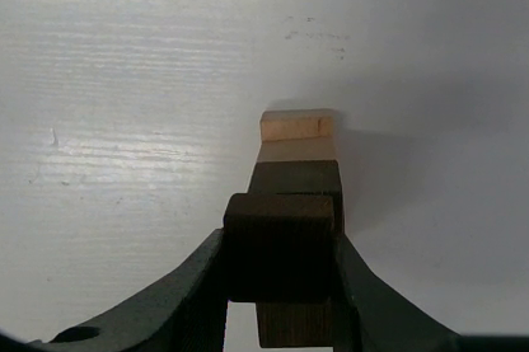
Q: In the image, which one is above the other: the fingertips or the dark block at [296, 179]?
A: The dark block at [296, 179].
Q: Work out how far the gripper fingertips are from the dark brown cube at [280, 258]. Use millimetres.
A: 10
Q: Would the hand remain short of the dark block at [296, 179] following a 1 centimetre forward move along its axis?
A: Yes.
